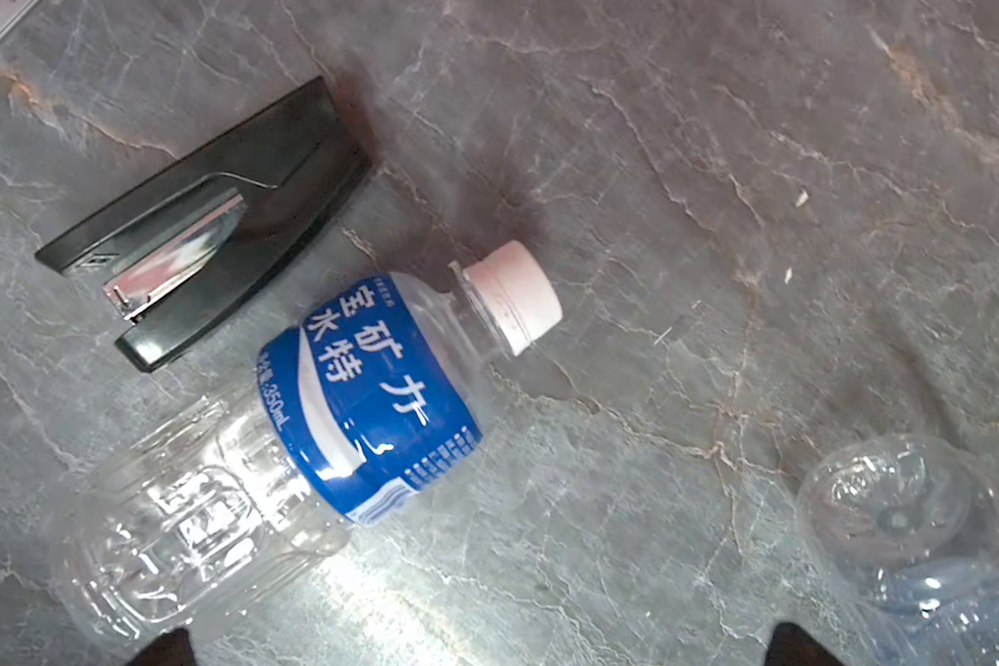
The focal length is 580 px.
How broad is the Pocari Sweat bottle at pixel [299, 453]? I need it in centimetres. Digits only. 5.2
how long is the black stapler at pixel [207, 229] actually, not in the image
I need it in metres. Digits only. 0.091
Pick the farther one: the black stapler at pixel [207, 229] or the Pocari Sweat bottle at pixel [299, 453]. black stapler
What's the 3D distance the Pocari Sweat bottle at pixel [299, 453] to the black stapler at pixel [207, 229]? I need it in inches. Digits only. 3.0
